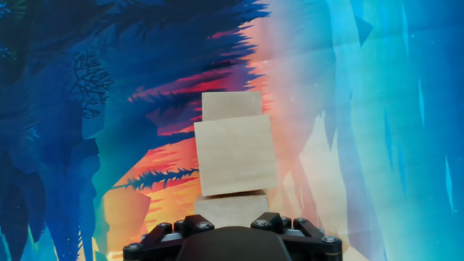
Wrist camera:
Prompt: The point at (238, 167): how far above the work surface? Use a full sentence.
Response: The point at (238, 167) is 4.6 inches above the work surface.

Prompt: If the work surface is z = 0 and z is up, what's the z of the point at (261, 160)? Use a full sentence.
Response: Relative to the work surface, the height of the point at (261, 160) is 4.6 inches.

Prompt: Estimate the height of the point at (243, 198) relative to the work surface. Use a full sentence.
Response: Measured up from the work surface, the point at (243, 198) is at 4.6 inches.

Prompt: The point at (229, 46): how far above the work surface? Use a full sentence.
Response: Measured up from the work surface, the point at (229, 46) is at 0.0 inches.

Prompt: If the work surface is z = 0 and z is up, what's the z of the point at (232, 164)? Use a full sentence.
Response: Measured up from the work surface, the point at (232, 164) is at 4.6 inches.

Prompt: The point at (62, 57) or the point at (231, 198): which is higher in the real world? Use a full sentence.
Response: The one that's higher is the point at (231, 198).

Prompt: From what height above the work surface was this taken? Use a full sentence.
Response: The camera is 14.8 inches above the work surface.

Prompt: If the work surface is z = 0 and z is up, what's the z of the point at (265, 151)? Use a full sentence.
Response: Relative to the work surface, the height of the point at (265, 151) is 4.6 inches.

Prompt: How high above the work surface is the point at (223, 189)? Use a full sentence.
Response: Relative to the work surface, the height of the point at (223, 189) is 4.6 inches.

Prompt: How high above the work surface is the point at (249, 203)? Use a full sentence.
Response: Measured up from the work surface, the point at (249, 203) is at 4.7 inches.

